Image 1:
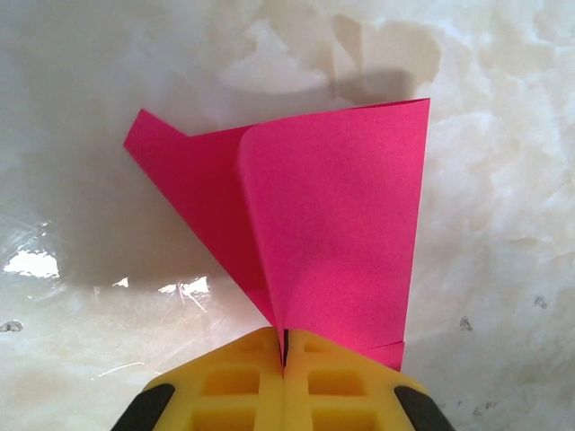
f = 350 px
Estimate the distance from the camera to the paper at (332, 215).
It's about 11.1cm away.
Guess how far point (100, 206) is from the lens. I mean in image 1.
Point (100, 206) sits about 9.1cm away.
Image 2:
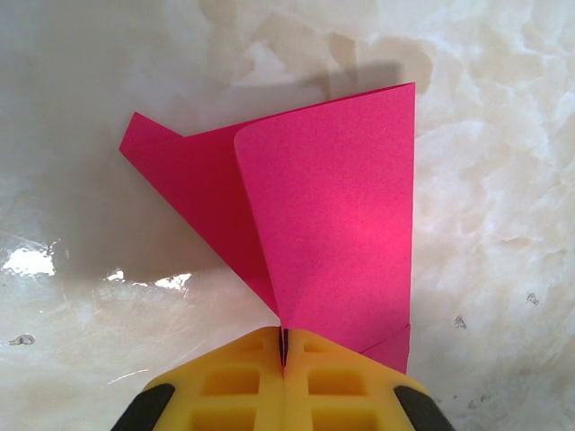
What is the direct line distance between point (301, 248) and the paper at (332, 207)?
Best guess: 1.5cm.
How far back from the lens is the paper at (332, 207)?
Roughly 10.4cm.
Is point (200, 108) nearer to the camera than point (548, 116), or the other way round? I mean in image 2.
Point (200, 108), I think.
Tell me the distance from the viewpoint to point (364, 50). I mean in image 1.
About 10.1cm.
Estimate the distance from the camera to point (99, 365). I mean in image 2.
Point (99, 365) sits about 10.9cm away.
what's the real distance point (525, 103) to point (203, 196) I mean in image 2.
About 13.0cm, straight-line.
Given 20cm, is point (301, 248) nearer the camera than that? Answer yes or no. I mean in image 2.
Yes
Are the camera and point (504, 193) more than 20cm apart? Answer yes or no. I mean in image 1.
No
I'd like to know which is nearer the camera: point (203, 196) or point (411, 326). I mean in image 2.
It looks like point (203, 196) is nearer.
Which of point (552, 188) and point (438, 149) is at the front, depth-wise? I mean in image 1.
Point (438, 149) is in front.
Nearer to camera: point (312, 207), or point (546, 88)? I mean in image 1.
Point (312, 207) is the nearer one.
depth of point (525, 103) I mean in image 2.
That's 13.6cm.
